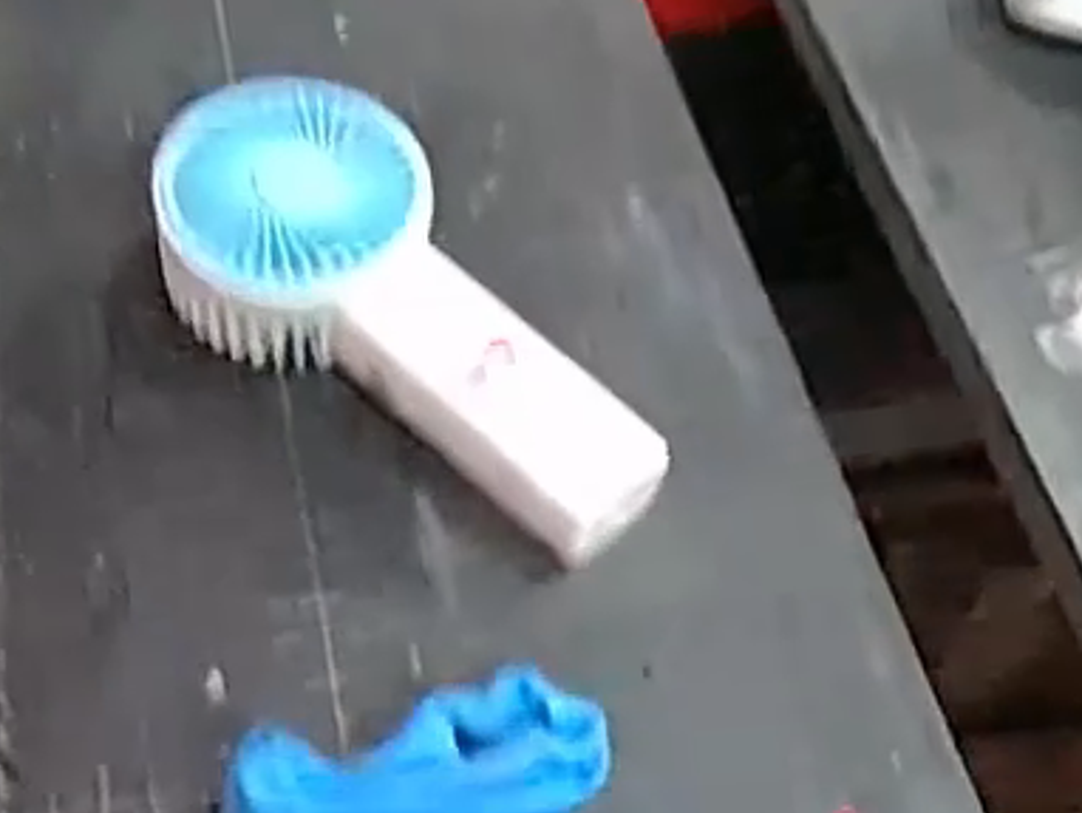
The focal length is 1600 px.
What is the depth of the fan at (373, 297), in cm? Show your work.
Edge pixels: (154, 149), (668, 467)
True span ≈ 14.1 cm
Span in pixels = sqrt((668 - 154)^2 + (467 - 149)^2) = 604 px
Distance from the camera = focal length * true span / span in pixels = 1600 * 14.1 / 604 = 37.4 cm
